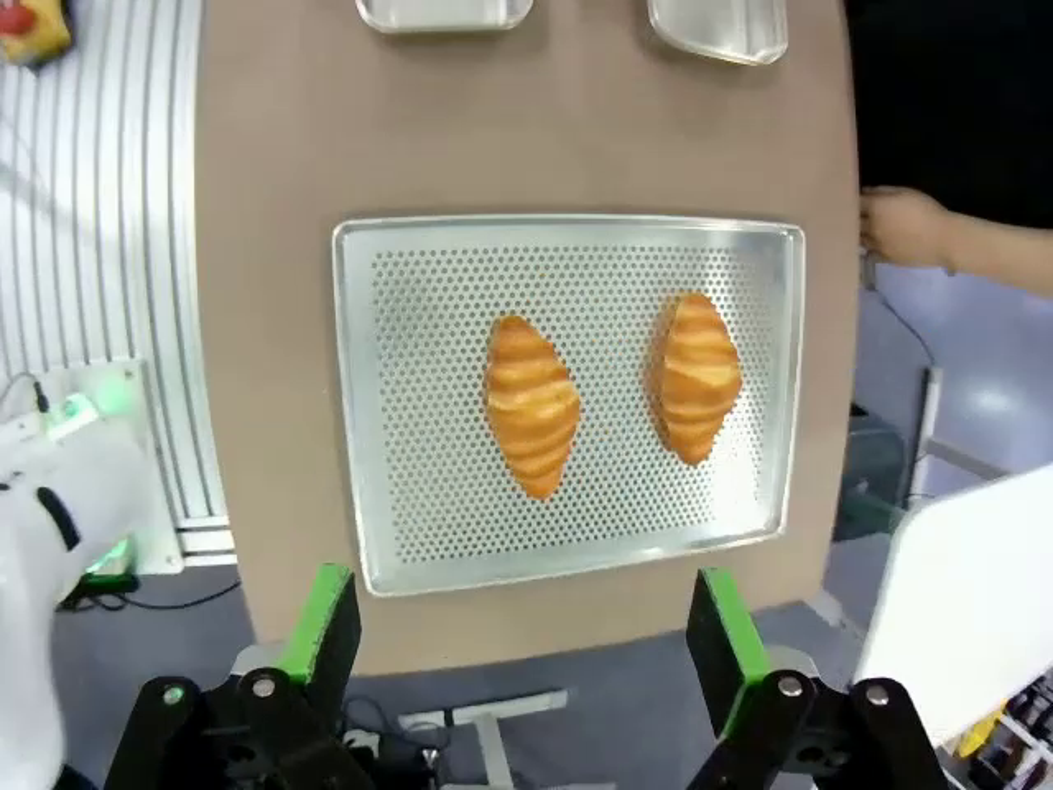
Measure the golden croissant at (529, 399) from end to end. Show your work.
Physical size ≈ 12.8 cm
Edges: (495, 323), (562, 473)
Apparent size = sqrt((562 - 495)^2 + (473 - 323)^2) = 164 px
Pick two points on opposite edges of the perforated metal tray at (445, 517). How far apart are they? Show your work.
Physical size ≈ 30.3 cm
Edges: (567, 217), (581, 570)
Apparent size = sqrt((581 - 567)^2 + (570 - 217)^2) = 353 px
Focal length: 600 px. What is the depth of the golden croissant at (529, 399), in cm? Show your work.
Depth = focal length * physical size / apparent size = 600 * 12.8 / 164 = 46.8 cm
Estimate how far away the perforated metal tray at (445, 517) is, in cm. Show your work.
Depth = focal length * physical size / apparent size = 600 * 30.3 / 353 = 51.5 cm
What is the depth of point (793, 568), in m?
0.594
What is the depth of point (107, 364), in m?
0.514
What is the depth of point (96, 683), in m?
1.400
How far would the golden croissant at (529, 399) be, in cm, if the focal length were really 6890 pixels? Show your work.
Depth = focal length * physical size / apparent size = 6890 * 12.8 / 164 = 537.8 cm
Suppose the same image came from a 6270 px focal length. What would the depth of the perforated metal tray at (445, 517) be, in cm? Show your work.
Depth = focal length * physical size / apparent size = 6270 * 30.3 / 353 = 538.2 cm
